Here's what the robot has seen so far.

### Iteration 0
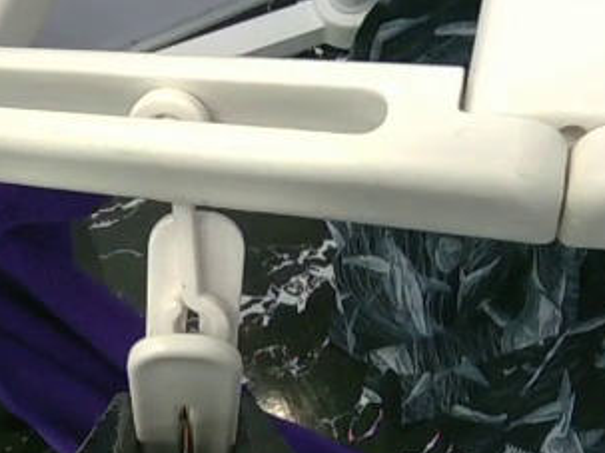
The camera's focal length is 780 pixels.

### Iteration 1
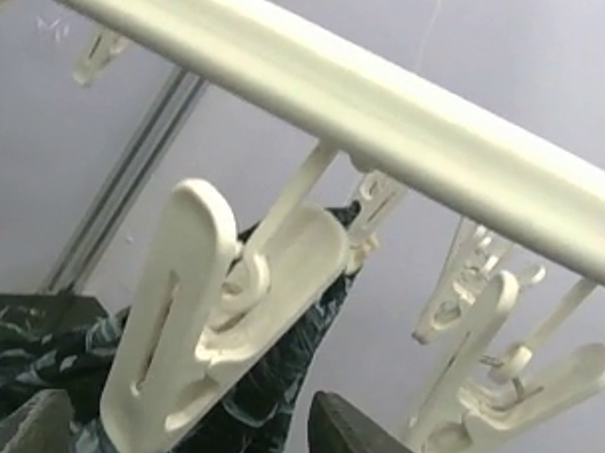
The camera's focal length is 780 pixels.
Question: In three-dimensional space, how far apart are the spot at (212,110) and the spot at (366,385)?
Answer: 0.331 m

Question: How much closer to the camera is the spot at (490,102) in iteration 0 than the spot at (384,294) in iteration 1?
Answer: 0.637 m

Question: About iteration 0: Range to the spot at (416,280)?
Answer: 0.509 m

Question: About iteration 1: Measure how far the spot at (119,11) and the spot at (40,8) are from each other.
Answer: 0.595 m

